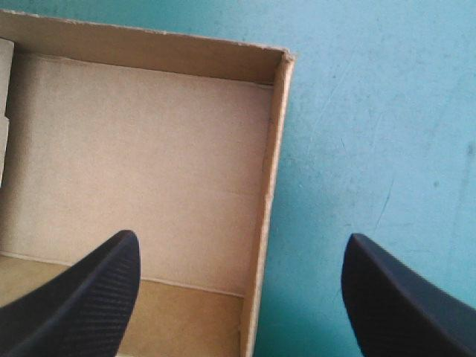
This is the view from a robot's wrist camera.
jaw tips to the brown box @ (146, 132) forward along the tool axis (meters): 0.19
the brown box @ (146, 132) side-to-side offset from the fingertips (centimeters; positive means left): 8
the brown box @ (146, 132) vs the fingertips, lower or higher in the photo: higher
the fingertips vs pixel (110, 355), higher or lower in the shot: higher
